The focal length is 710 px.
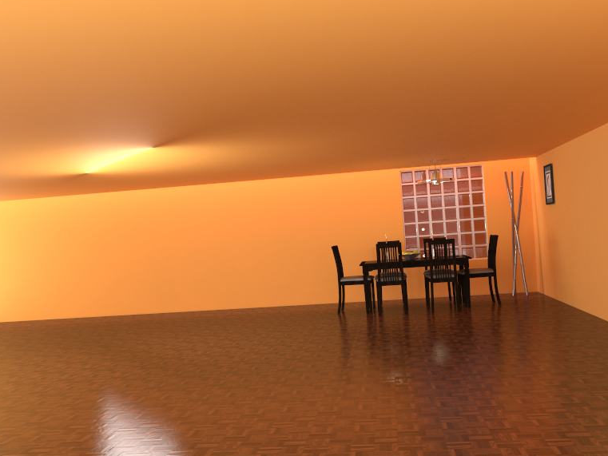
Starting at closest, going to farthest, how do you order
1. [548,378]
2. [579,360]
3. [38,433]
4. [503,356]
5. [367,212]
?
[38,433]
[548,378]
[579,360]
[503,356]
[367,212]

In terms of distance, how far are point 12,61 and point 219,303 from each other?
7248mm

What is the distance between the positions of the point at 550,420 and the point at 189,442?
1.73m

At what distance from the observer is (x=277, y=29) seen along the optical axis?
259 cm

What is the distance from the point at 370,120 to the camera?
489cm

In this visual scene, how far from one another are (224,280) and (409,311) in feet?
9.46

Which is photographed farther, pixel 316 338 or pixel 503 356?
pixel 316 338

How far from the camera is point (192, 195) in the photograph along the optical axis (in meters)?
9.83

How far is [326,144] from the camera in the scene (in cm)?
609

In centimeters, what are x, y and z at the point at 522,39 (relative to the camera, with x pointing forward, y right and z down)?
(300, 91, -79)

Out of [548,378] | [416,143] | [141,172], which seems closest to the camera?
[548,378]

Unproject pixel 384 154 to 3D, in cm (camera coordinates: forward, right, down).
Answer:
(723, 82, -75)

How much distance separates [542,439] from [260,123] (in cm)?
262

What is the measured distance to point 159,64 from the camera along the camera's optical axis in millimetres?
2951

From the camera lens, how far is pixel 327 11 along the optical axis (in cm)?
242

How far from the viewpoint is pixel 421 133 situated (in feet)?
19.1

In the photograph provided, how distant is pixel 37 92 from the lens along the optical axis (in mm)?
3294

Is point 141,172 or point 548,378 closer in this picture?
point 548,378

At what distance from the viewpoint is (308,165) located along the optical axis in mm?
7829

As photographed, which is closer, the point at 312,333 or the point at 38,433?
the point at 38,433

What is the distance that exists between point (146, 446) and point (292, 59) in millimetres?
1933

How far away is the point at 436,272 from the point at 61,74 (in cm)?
557

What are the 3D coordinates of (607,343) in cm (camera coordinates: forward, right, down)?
(526, 224, 86)
